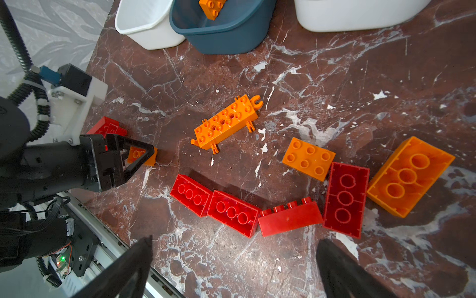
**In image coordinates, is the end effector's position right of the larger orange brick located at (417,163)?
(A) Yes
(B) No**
(B)

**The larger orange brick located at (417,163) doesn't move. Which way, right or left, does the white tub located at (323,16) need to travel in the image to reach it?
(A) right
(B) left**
(A)

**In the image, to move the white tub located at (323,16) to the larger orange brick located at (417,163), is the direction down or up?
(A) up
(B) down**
(B)

